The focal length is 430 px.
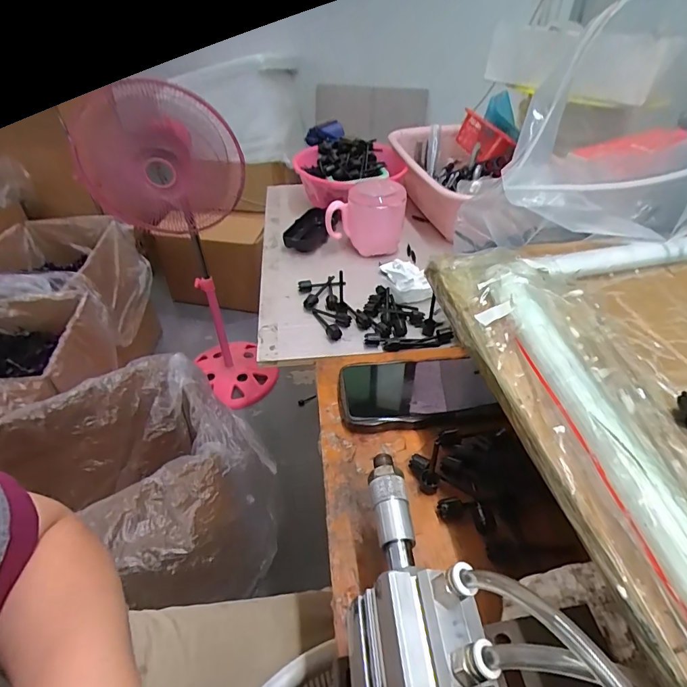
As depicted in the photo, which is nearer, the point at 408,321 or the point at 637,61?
the point at 408,321

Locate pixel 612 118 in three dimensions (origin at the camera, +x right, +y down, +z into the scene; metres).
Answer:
(0.473, -0.395, 0.760)

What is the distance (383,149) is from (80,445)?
77.4cm

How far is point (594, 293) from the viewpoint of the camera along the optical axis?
1.048ft

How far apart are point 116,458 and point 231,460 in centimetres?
34.1

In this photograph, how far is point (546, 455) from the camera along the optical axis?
0.223 m

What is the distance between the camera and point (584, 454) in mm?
210

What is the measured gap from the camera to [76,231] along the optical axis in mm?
1389

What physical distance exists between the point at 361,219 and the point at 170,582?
579 millimetres

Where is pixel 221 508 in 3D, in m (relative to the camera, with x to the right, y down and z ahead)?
(-0.185, 0.251, 0.657)

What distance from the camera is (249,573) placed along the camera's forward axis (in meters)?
0.750

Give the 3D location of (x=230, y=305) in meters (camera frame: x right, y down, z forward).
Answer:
(-0.453, -0.150, 1.731)

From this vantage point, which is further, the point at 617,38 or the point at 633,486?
the point at 617,38

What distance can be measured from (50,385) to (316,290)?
61.0cm

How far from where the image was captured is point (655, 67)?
0.694m

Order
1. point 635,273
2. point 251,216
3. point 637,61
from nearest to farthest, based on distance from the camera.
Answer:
point 635,273 < point 637,61 < point 251,216

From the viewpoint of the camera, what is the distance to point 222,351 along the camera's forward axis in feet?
4.795

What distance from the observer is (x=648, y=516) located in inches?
7.04

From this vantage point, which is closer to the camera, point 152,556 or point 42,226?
point 152,556

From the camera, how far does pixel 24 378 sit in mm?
839

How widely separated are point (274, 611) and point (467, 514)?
28.1cm

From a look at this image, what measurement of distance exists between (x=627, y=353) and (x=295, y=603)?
1.433 ft

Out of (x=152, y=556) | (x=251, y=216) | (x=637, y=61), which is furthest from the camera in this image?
(x=251, y=216)
